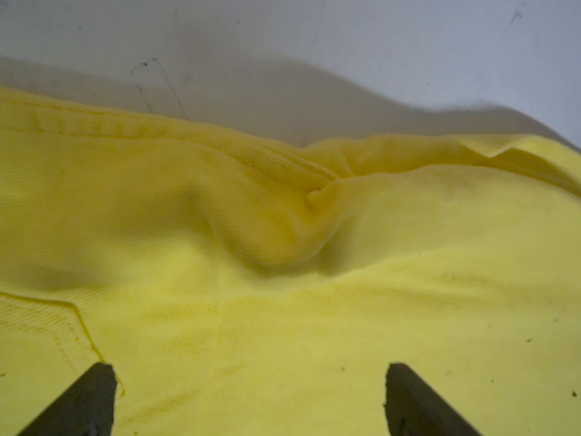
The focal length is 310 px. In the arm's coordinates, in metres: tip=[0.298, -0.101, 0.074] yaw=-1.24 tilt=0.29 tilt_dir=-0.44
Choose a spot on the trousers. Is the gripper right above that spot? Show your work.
Trousers: pixel (242, 241)
Where the gripper would land: (229, 290)
Gap right in the image: about 0.002 m
Gap up in the image: about 0.033 m
Image right, in the arm's axes = (cos(yaw), sin(yaw)) = (cos(-1.24), sin(-1.24)) = (0.325, -0.946)
Image up, in the arm's axes = (-sin(yaw), cos(yaw)) = (0.946, 0.325)
Move = gap right * image right + gap up * image up = 0.002 * (0.325, -0.946) + 0.033 * (0.946, 0.325) = (0.032, 0.009) m
Goal = tip + move = (0.298, -0.101) + (0.032, 0.009) = (0.330, -0.092) m
Distance to move = sqrt(0.032^2 + 0.009^2) = 0.033 m
Lined up (within 0.02 m)? 0.033 >= 0.02, so no
